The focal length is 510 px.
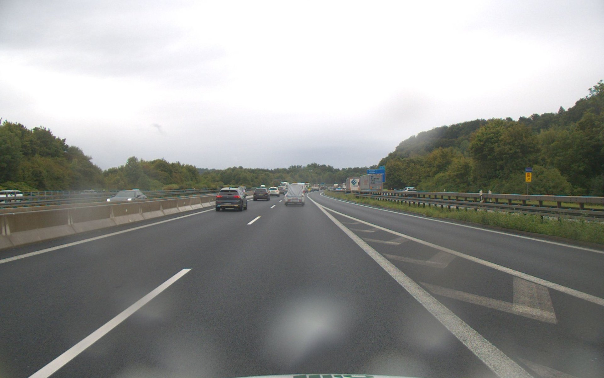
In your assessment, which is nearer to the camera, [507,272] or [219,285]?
[219,285]

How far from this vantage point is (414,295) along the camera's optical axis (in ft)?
24.2

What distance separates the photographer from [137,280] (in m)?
8.43

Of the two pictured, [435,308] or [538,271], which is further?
[538,271]

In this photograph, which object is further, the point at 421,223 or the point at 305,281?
the point at 421,223

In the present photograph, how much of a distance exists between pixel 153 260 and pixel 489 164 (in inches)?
2438

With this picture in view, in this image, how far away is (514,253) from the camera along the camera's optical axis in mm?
12274

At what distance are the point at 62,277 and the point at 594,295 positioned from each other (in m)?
8.43

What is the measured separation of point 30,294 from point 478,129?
68335 mm

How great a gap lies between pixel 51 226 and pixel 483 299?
487 inches

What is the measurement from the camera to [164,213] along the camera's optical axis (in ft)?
85.7

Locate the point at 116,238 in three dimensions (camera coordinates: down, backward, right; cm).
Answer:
(149, -1504, -565)

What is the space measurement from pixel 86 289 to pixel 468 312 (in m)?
5.39

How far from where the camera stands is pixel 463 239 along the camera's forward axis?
50.6ft

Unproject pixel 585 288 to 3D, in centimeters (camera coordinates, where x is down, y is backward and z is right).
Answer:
(153, -794, 436)

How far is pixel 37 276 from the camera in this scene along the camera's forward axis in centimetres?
880

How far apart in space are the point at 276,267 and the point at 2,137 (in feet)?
260

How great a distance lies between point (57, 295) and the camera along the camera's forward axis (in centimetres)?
716

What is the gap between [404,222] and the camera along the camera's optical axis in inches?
908

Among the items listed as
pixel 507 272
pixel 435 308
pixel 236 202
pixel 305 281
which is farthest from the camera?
pixel 236 202

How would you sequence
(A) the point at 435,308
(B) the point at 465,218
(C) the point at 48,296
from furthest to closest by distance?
(B) the point at 465,218
(C) the point at 48,296
(A) the point at 435,308

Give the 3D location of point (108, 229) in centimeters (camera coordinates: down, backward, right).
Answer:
(148, -1795, -702)

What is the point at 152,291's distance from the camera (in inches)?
292
